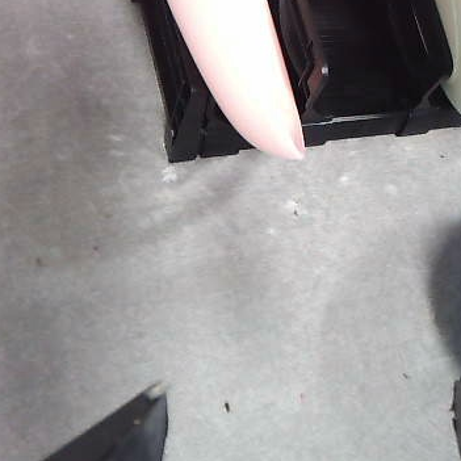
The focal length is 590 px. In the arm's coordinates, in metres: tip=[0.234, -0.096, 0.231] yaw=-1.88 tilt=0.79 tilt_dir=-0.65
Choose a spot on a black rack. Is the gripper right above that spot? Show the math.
Black rack: pixel (361, 36)
Where the gripper would land: (186, 456)
Offset right in the picture ≈ 0.096 m
Offset up in the picture ≈ 0.275 m
Picture right, in the arm's axes = (cos(yaw), sin(yaw)) = (cos(-1.88), sin(-1.88)) = (-0.304, -0.953)
Picture up, in the arm's axes = (-sin(yaw), cos(yaw)) = (0.953, -0.304)
Move = offset right * picture right + offset up * picture up = 0.096 * (-0.304, -0.953) + 0.275 * (0.953, -0.304) = (0.233, -0.175) m
Goal = tip + move = (0.234, -0.096) + (0.233, -0.175) = (0.467, -0.271) m
Length of the move = sqrt(0.233^2 + (-0.175)^2) = 0.291 m
Lined up (within 0.02 m)? 0.291 >= 0.02, so no
